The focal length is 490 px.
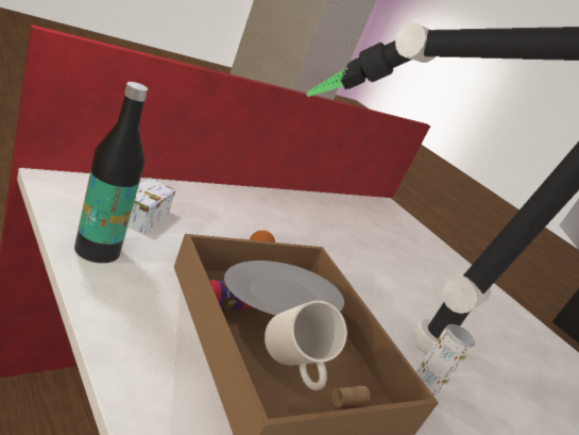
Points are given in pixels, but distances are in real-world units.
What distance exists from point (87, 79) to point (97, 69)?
2.6 centimetres

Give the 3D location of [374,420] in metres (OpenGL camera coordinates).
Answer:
(0.119, -0.284, -0.679)

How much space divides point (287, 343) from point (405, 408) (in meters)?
0.21

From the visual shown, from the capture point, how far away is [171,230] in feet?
3.31

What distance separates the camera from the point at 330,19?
2.27m

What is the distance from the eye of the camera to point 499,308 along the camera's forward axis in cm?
127.7

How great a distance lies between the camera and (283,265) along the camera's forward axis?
93.1 centimetres

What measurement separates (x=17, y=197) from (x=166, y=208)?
30.8 centimetres

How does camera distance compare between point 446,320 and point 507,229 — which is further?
point 446,320

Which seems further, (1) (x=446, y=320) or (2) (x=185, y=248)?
(1) (x=446, y=320)

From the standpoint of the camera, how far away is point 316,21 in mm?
2261

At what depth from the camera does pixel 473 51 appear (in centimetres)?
92.5

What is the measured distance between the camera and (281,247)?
3.185 ft

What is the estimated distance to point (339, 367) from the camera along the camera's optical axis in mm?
829

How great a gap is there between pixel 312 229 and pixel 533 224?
56.1 centimetres

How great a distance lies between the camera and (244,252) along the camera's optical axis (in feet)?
3.09

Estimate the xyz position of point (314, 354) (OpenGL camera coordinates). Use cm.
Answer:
(3.7, -19.7, -70.1)

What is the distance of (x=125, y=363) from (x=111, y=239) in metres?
0.23

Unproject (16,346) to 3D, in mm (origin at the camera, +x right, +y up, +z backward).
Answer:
(-684, -323, -1238)

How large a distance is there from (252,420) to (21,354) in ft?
3.04
